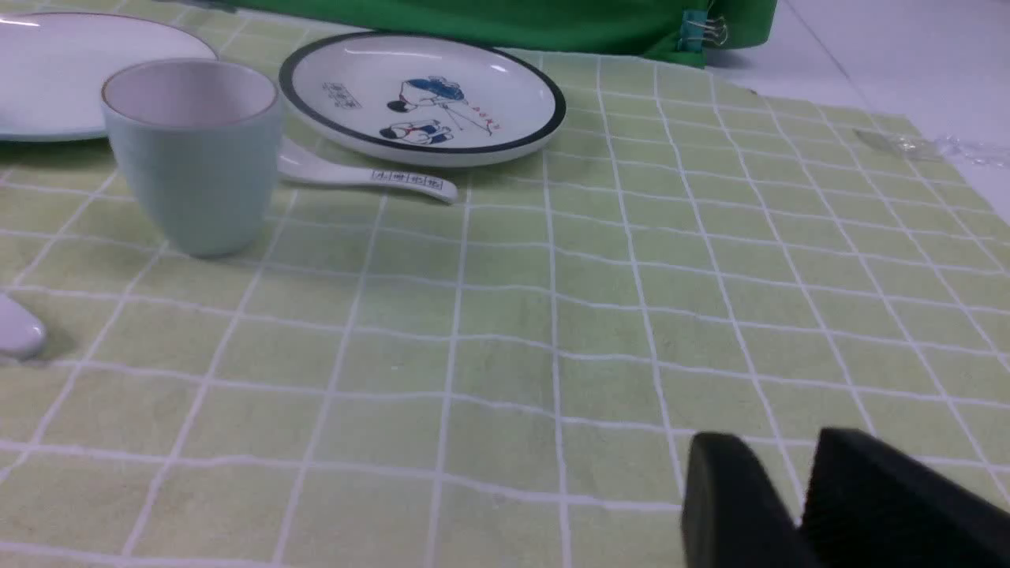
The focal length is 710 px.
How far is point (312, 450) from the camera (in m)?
0.265
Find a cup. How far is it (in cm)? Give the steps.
Location: (191, 109)
Edge pixels: (192, 59), (192, 255)
Span in pixels = 255 − 59 = 196 px
Actual span ≈ 9.2 cm
Depth = focal length × actual span ÷ span in pixels = 710 × 9.2 ÷ 196 = 33.3 cm
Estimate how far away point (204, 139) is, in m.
0.291
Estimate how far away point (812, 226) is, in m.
0.441
